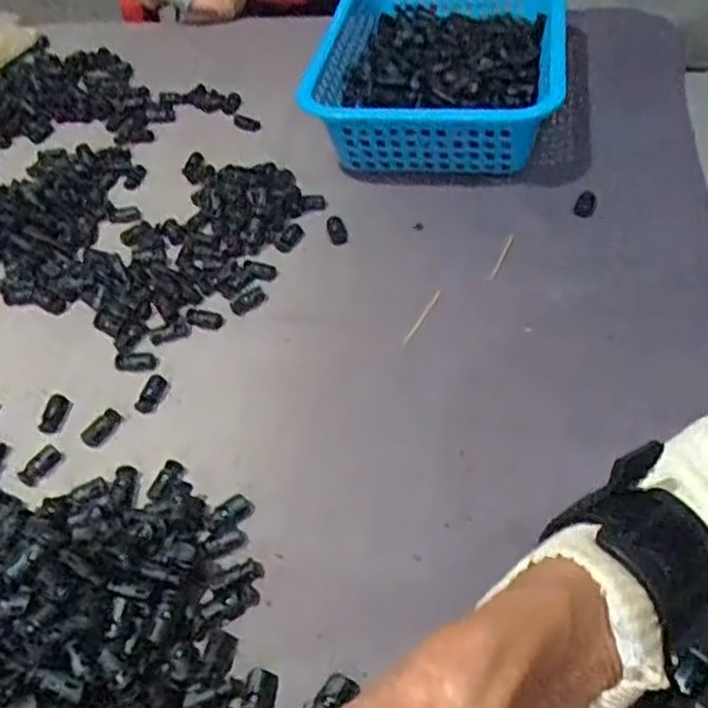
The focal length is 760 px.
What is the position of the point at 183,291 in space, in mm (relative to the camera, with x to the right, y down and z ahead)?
(-131, -48, 596)

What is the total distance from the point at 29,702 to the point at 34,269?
37.6cm

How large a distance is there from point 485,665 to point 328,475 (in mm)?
287

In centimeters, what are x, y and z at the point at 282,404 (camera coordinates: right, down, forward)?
(-4.8, 3.4, 52.0)

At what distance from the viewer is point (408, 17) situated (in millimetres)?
782

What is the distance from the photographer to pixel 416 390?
0.511 metres

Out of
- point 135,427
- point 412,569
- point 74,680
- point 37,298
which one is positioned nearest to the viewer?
point 74,680

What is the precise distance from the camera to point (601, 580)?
0.715ft

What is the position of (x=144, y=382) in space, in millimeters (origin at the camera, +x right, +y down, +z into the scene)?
(-144, 19, 540)

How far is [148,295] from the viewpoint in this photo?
0.593m

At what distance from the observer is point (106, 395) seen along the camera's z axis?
542 mm

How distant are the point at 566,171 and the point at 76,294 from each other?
0.415m

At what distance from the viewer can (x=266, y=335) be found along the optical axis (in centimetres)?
56.6

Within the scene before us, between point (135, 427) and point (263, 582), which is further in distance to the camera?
point (135, 427)

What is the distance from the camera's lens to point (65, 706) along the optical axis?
0.363 meters

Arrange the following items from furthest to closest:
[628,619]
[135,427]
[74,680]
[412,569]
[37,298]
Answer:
1. [37,298]
2. [135,427]
3. [412,569]
4. [74,680]
5. [628,619]

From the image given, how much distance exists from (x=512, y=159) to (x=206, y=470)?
0.359m

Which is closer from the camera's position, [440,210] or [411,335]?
[411,335]

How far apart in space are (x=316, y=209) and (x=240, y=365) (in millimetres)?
169

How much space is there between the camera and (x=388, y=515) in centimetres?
45.0

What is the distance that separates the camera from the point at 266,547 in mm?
447

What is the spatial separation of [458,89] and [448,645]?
0.568 meters

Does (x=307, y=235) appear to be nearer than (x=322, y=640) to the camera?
No
